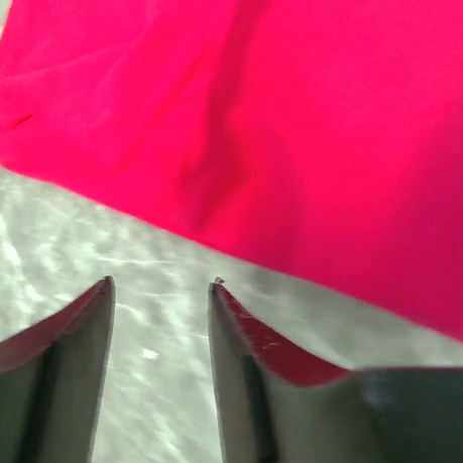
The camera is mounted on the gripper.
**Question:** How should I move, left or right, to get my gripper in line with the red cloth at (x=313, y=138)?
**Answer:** Right

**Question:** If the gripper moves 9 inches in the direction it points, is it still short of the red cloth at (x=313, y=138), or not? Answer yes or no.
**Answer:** No

